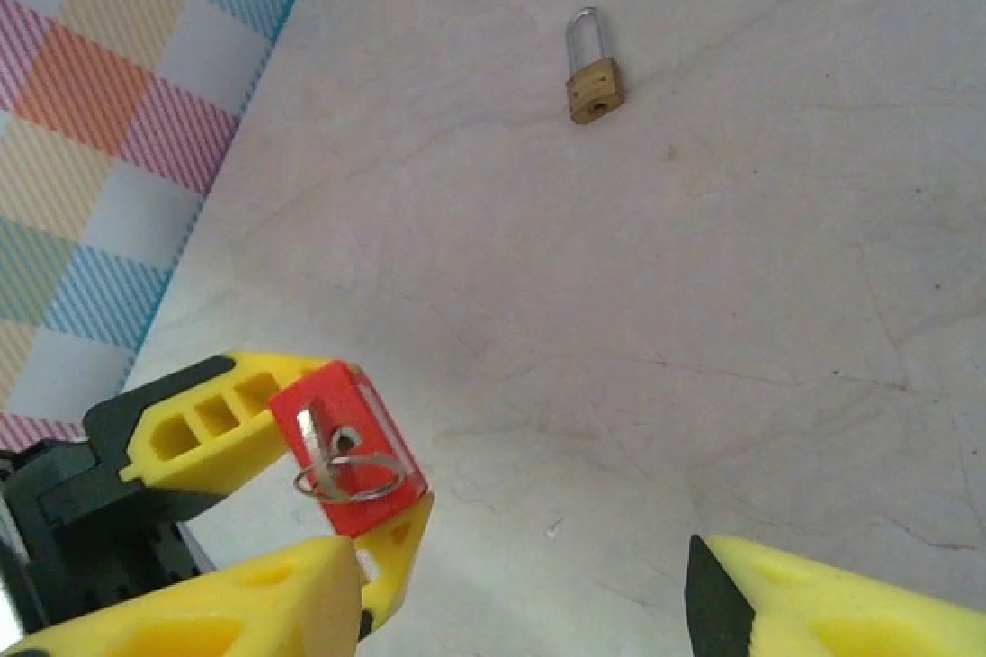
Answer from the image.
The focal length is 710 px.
### Advance the TCP 10 centimetres along its approach direction: would it remain short of the red padlock near 358,465?
no

### Advance the TCP 70 centimetres along its approach direction: would it remain short of the small brass padlock near 598,83?
no

### In this camera frame, is the small brass padlock near 598,83 above or below where the gripper is pointing, i.e. should it move up or down?
up

